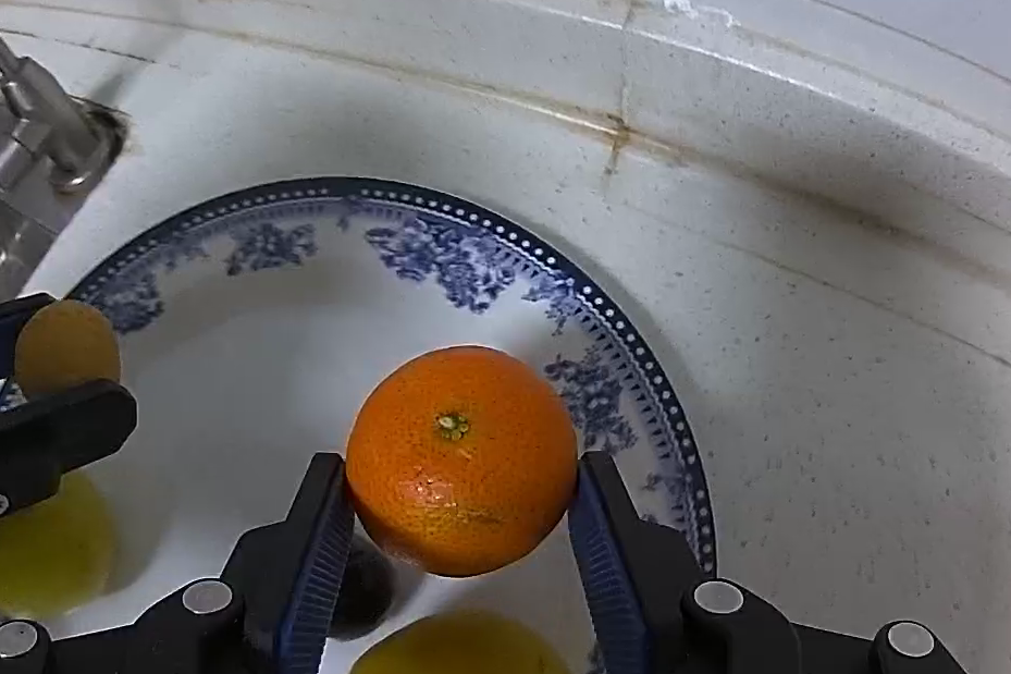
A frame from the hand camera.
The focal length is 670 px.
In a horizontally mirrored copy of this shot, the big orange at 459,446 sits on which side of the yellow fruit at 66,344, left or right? Left
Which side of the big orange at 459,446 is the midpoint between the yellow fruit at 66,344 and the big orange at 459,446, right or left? Left
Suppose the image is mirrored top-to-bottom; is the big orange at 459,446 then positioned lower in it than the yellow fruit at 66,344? No
